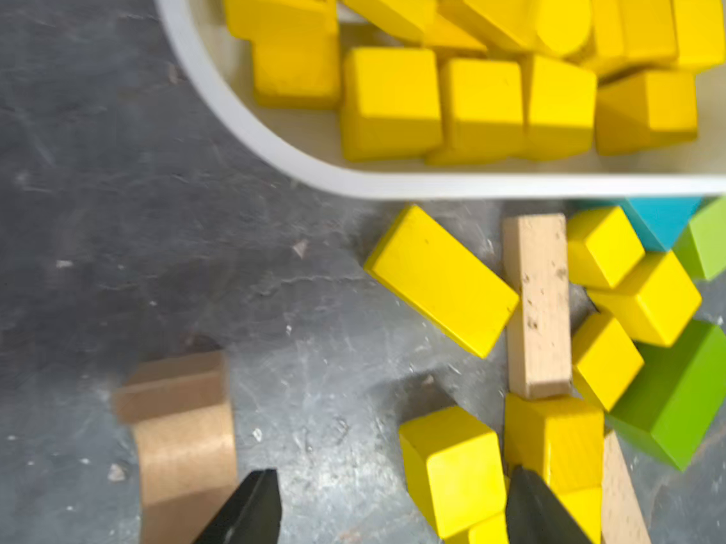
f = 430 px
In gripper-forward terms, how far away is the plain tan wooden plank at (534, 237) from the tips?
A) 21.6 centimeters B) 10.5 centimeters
B
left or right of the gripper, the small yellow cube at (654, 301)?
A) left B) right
B
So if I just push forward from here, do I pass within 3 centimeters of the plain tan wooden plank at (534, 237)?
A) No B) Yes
A
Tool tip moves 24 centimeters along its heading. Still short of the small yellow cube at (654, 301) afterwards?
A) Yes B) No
B
